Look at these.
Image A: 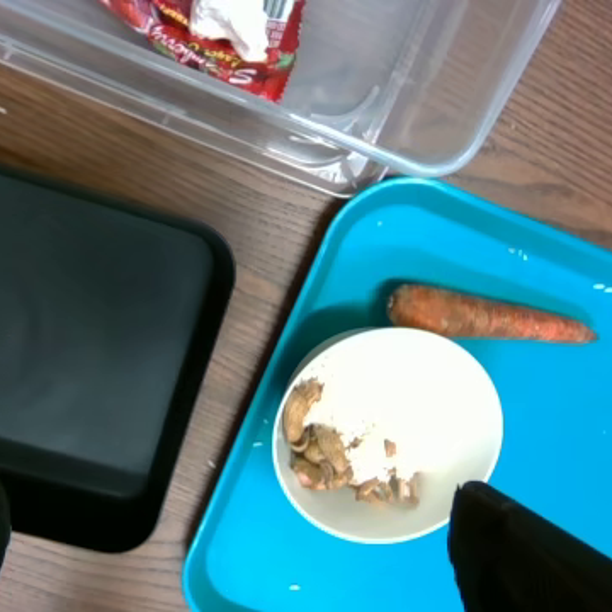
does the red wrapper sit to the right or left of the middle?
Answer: Left.
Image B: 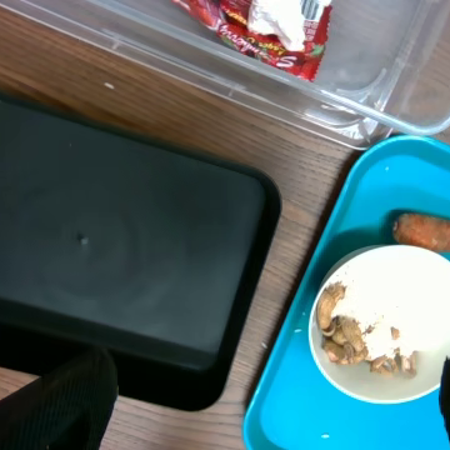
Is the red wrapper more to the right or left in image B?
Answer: Right.
